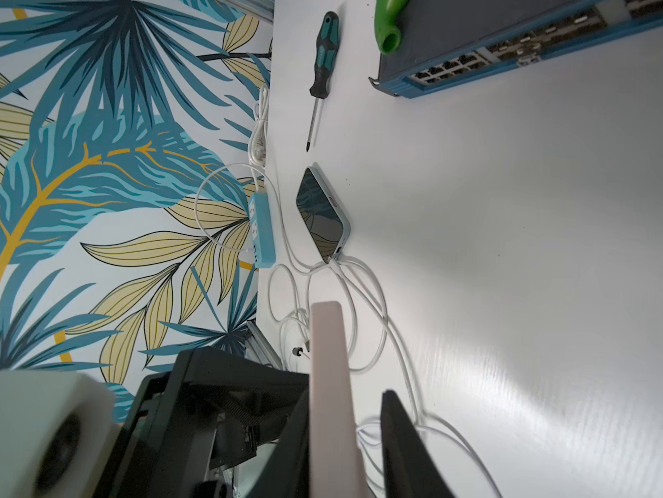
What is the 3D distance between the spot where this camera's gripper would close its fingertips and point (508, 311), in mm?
162

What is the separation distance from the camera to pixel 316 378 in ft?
0.26

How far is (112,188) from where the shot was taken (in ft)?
1.95

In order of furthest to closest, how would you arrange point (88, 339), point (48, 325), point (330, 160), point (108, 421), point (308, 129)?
1. point (88, 339)
2. point (48, 325)
3. point (308, 129)
4. point (330, 160)
5. point (108, 421)

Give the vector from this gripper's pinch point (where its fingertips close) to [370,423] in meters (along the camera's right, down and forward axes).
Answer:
(0.042, 0.147, 0.244)

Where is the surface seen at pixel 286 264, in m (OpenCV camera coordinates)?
(-0.086, 0.029, 0.560)

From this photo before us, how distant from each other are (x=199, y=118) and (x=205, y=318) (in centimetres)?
45.2

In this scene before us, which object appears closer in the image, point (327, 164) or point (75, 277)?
point (327, 164)

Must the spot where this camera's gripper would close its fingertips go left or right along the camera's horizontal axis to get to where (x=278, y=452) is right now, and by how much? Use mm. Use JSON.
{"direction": "left", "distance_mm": 19}

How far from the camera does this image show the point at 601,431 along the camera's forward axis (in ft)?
0.51

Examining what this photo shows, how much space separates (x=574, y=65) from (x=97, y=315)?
0.82 metres

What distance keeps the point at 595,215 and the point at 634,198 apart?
0.02 m

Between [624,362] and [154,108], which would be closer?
[624,362]

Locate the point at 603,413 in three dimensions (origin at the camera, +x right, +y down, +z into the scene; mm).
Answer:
(160, 90, 156)

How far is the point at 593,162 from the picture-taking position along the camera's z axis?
15.8 cm

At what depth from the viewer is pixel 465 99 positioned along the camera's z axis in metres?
0.23

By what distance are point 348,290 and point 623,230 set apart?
0.907ft

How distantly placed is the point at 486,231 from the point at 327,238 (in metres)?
0.23

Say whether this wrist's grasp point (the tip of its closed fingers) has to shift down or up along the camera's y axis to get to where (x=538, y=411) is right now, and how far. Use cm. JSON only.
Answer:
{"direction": "down", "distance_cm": 5.5}

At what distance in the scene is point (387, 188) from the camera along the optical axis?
0.31 m

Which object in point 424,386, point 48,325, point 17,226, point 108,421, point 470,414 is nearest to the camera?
point 108,421

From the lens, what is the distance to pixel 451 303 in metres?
0.24

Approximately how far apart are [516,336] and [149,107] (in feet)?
2.41

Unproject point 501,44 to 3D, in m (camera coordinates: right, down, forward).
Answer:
(0.113, -0.126, 0.176)

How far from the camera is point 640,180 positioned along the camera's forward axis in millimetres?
142

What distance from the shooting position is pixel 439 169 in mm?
251

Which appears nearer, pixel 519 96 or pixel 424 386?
pixel 519 96
